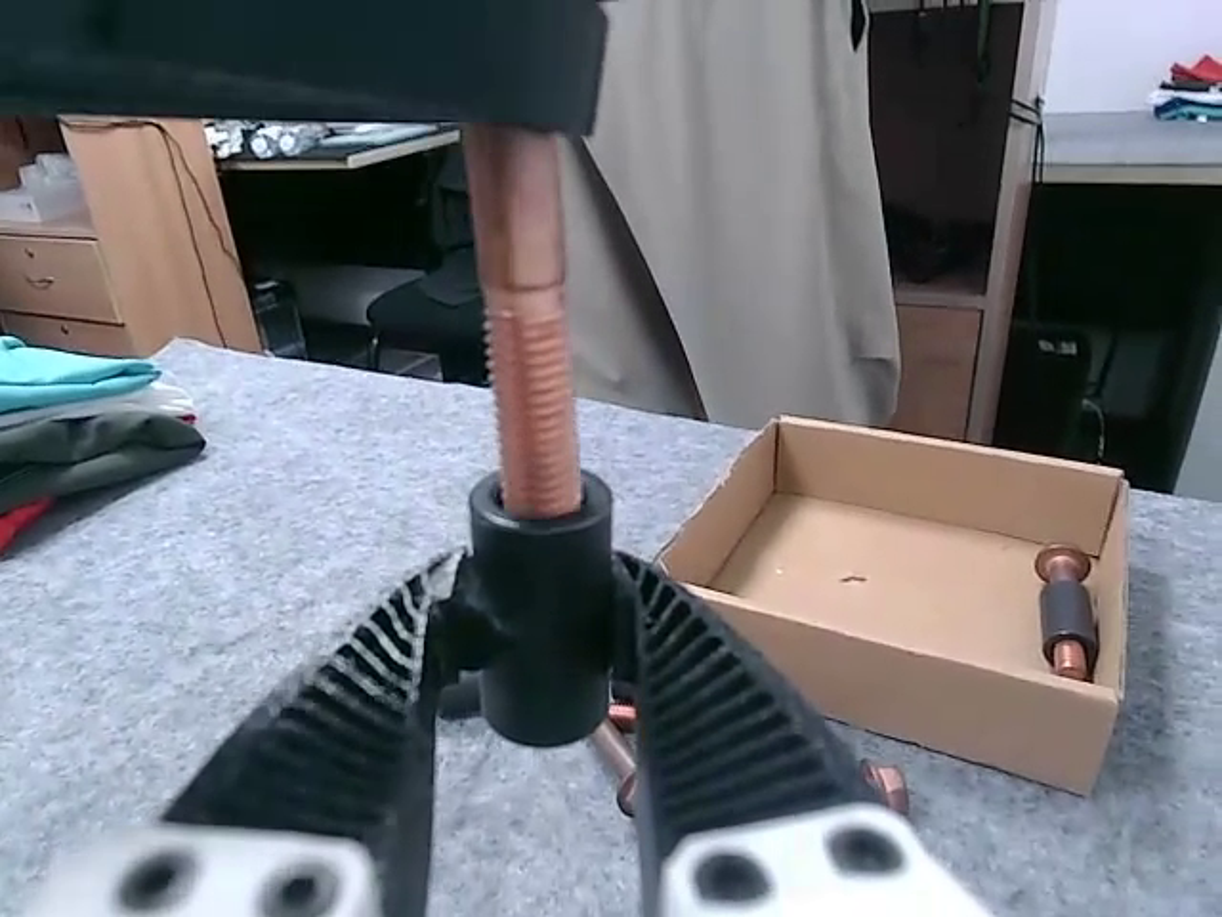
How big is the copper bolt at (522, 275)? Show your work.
Physical size ≈ 4.8 cm
Edges: (508, 127), (547, 517)
Apparent size = sqrt((547 - 508)^2 + (517 - 127)^2) = 392 px
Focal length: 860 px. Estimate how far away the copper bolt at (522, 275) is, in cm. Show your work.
Distance = focal length * physical size / apparent size = 860 * 4.8 / 392 = 10.5 cm
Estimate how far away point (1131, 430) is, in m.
1.527
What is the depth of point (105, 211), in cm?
167.5
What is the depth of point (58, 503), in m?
0.505
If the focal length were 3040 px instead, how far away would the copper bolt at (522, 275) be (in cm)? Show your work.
Distance = focal length * physical size / apparent size = 3040 * 4.8 / 392 = 37.2 cm
